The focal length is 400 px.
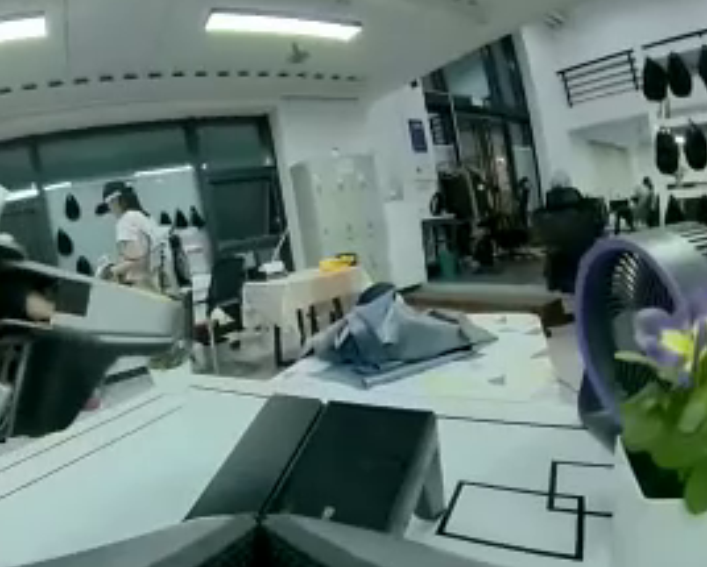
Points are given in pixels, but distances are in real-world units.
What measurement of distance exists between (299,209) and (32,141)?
284.5 centimetres

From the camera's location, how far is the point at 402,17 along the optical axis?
3337mm

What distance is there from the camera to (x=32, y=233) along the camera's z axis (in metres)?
3.09

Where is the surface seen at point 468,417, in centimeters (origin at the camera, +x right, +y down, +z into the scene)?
(12.5, 14.1, 41.6)

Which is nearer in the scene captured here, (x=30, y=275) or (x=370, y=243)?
(x=30, y=275)

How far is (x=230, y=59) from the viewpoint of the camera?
358.7cm

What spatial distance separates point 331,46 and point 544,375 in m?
3.91

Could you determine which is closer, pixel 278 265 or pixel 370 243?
pixel 278 265

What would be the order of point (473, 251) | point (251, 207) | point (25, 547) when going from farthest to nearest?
point (473, 251), point (251, 207), point (25, 547)

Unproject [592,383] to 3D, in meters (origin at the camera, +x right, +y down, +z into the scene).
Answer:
(0.221, 0.087, 0.346)

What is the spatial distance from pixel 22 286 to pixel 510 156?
20.294ft

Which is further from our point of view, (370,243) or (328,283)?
(370,243)

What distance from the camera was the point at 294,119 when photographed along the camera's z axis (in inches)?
172.12

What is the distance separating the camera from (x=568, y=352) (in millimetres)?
2717

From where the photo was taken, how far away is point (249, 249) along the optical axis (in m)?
4.32

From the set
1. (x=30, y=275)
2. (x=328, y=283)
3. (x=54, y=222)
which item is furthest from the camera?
(x=54, y=222)

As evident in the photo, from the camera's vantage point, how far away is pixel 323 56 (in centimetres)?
395.2

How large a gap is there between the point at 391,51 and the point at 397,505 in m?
4.70

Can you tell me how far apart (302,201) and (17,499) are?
4.03 m

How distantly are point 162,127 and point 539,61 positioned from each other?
16.963 ft

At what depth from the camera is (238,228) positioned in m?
4.26

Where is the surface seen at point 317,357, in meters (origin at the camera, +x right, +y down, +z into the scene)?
(-0.097, 0.207, 1.106)

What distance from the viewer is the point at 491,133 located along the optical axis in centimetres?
559.7
